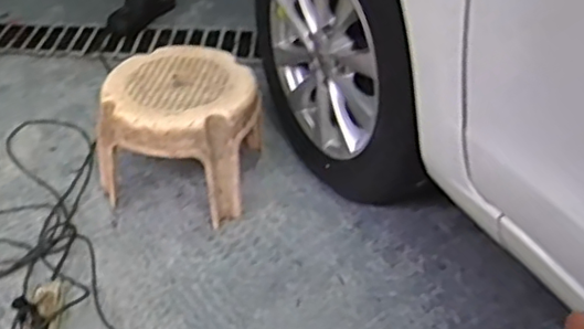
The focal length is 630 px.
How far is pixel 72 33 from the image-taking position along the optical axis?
204.2 cm

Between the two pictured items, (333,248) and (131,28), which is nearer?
(333,248)

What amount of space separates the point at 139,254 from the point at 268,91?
0.56m

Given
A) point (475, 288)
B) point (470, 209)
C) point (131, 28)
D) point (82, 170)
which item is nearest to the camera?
point (470, 209)

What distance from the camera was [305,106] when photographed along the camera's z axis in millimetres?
1476

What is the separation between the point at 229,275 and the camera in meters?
1.24

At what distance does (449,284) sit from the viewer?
123.8 centimetres

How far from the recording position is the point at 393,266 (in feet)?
4.20

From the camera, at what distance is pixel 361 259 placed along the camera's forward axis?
1.28 meters

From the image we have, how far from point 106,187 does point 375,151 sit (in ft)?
1.86

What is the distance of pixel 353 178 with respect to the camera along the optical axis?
1340mm

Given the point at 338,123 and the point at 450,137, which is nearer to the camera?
the point at 450,137

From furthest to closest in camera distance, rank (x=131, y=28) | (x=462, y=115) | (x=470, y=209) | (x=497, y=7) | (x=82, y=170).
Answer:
(x=131, y=28), (x=82, y=170), (x=470, y=209), (x=462, y=115), (x=497, y=7)

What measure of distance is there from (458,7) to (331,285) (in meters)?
0.59

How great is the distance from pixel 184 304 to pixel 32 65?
1.11m

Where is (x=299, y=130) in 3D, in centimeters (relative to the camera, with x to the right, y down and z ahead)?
(1.3, -7.9, 149.9)

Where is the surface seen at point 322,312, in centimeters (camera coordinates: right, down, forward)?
(5.0, 26.6, 118.0)

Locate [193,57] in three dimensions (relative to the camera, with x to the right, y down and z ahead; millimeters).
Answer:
(-223, -241, 1411)

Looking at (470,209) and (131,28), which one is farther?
(131,28)

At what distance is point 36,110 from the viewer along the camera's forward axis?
168.9 cm

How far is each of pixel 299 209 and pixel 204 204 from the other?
0.678ft

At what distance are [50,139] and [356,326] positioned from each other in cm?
90.5

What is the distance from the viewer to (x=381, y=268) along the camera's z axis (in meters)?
1.27
